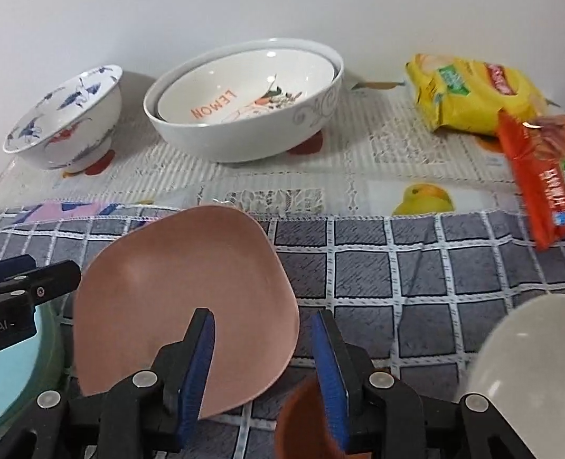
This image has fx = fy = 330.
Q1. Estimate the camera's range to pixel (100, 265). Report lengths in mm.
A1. 212 millimeters

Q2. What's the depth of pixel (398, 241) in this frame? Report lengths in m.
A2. 0.218 meters

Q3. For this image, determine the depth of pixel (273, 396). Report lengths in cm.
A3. 16.9 centimeters

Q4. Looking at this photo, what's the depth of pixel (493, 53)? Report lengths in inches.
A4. 12.8 inches

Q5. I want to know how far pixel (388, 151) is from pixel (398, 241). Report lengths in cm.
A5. 10.8 centimeters

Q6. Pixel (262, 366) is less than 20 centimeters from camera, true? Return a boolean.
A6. true

